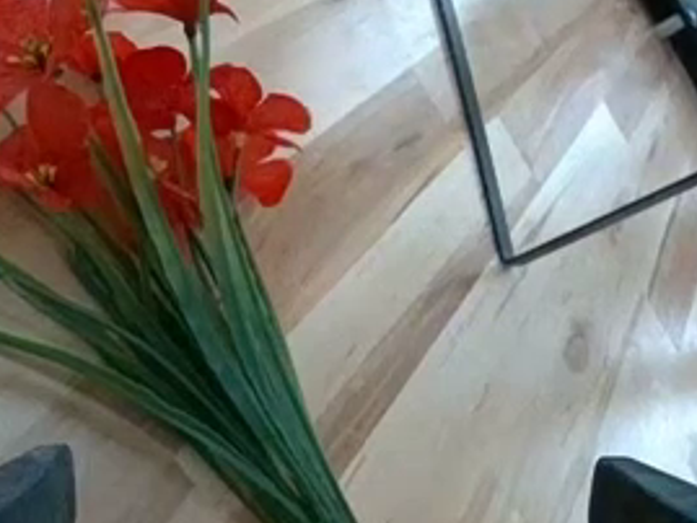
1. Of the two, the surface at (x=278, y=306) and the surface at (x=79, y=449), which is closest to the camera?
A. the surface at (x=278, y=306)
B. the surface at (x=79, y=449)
B. the surface at (x=79, y=449)
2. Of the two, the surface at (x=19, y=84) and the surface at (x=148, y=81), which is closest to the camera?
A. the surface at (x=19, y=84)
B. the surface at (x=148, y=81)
A. the surface at (x=19, y=84)
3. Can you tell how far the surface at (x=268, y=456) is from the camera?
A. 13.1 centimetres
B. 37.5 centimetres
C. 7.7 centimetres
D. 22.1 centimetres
D. 22.1 centimetres
